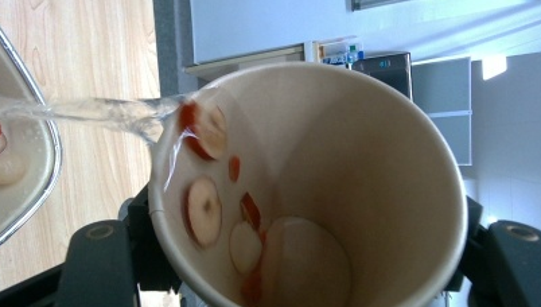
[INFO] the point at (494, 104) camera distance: 2.2 metres
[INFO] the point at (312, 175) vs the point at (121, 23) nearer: the point at (312, 175)
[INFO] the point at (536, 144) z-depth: 2.2 metres
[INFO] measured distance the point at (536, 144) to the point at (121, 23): 2.8 metres
